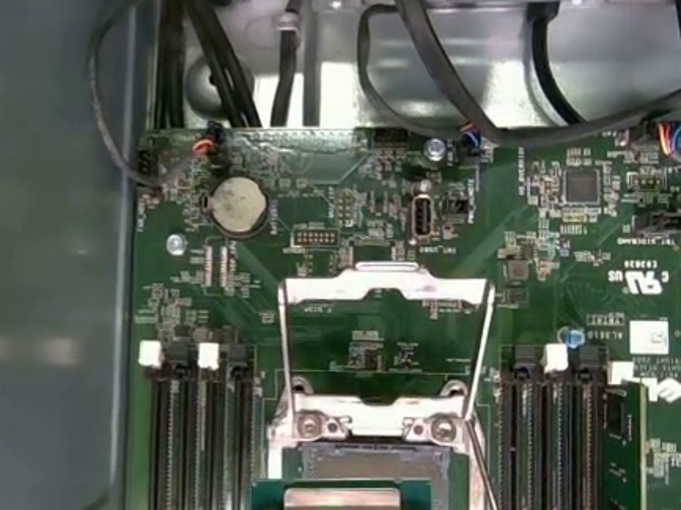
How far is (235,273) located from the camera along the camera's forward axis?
0.744 feet

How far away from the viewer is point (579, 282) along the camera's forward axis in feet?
0.741

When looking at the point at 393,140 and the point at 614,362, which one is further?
the point at 393,140

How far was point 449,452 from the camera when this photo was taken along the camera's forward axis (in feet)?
0.710

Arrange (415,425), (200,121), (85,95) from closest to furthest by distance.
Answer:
1. (85,95)
2. (415,425)
3. (200,121)

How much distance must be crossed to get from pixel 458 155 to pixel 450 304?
0.054 m

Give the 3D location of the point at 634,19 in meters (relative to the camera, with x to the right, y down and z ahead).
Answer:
(0.112, -0.090, 0.252)

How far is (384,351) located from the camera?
223 millimetres

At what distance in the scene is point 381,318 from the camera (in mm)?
225

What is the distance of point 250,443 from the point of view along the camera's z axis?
217 millimetres

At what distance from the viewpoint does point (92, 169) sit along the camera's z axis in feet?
0.644

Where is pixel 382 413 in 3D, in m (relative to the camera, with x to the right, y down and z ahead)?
(0.014, 0.054, 0.213)

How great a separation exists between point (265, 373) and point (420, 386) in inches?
2.19

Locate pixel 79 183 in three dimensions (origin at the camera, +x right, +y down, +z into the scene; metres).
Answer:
(-0.080, -0.022, 0.187)

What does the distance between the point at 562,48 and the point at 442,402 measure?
14.2 cm

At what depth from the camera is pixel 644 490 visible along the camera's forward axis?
0.186m

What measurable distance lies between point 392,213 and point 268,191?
0.046 metres

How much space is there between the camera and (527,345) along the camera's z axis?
0.223 meters

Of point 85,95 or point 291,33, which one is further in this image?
point 291,33

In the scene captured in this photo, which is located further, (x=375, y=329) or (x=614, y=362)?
(x=375, y=329)

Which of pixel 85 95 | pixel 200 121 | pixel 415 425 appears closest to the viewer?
pixel 85 95

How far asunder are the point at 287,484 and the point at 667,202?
0.549ft

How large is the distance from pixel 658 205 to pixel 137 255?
0.617 feet
